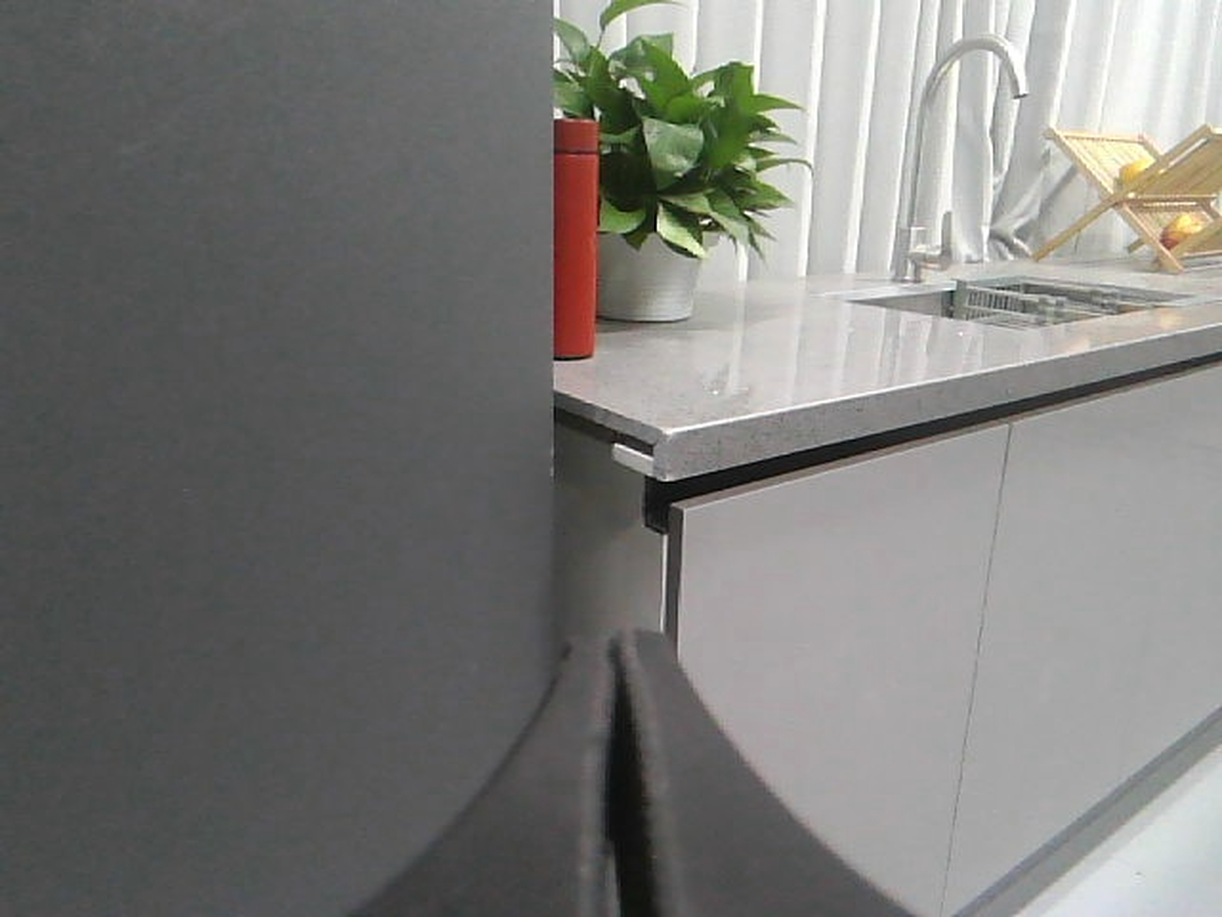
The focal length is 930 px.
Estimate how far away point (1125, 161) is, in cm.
216.3
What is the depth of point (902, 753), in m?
1.038
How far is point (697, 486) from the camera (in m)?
0.770
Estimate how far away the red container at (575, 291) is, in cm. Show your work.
Actual size ≈ 23.4 cm
Edge pixels: (576, 119), (576, 358)
Apparent size = 358 - 119 = 239 px
Distance = focal length · actual size / apparent size = 930 · 23.4 / 239 = 91.1 cm
